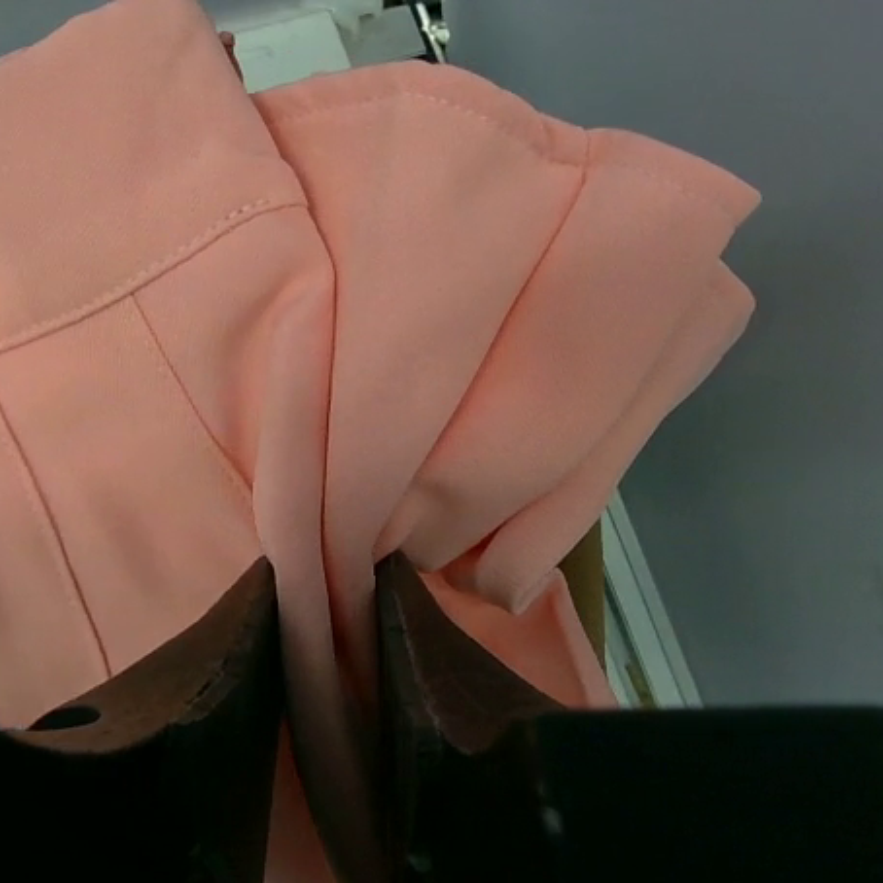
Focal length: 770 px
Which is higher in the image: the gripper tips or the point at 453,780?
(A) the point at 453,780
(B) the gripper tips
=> B
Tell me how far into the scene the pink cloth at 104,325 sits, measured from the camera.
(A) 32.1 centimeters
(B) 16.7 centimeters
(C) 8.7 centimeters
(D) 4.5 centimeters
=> B
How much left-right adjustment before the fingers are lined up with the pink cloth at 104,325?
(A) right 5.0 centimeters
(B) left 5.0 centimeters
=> B
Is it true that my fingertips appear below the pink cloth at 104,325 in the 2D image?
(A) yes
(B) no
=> A
